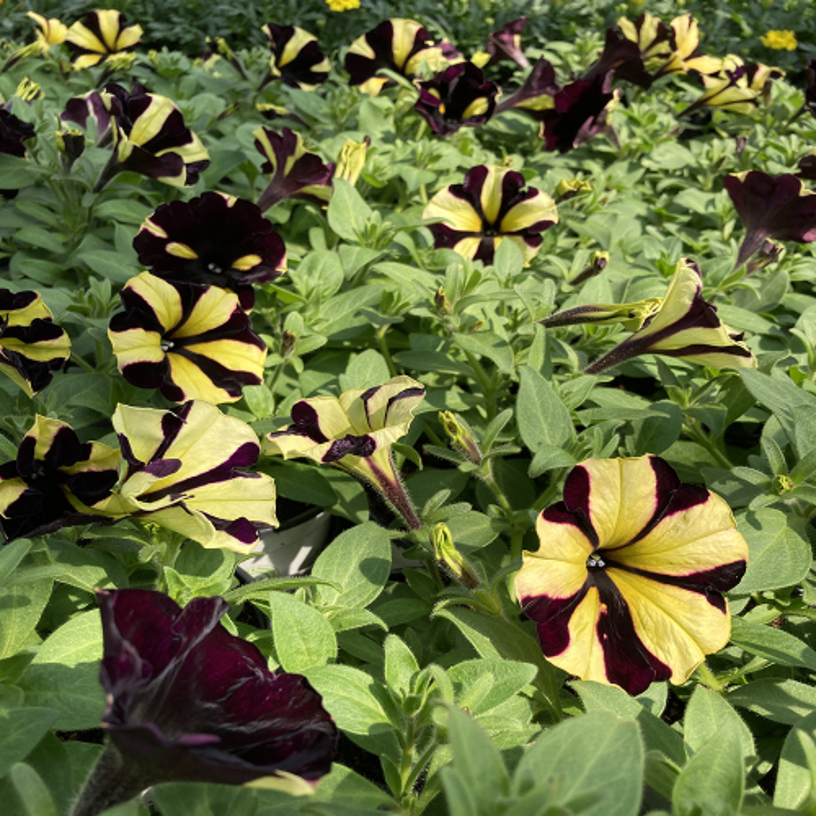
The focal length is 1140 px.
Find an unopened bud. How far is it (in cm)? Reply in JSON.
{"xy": [451, 557], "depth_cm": 38.3}
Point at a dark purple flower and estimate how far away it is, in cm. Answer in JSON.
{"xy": [457, 98], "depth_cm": 65.5}
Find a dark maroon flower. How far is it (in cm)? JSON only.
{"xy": [212, 243], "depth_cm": 47.7}
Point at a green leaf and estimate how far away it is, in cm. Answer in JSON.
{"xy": [354, 567], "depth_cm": 39.8}
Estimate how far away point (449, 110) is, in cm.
66.0
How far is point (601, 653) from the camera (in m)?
0.366
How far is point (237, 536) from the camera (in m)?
0.361
